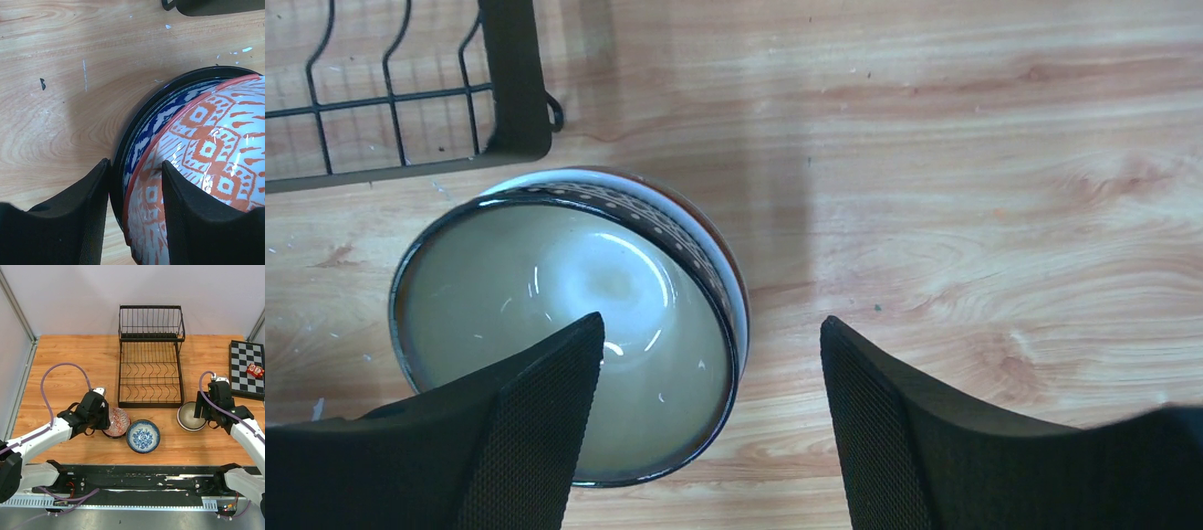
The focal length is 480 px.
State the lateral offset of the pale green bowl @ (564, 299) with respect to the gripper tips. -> Left 61 millimetres.
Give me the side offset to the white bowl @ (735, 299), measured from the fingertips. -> Right 8 millimetres.
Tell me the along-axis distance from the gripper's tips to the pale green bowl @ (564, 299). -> 32 millimetres.
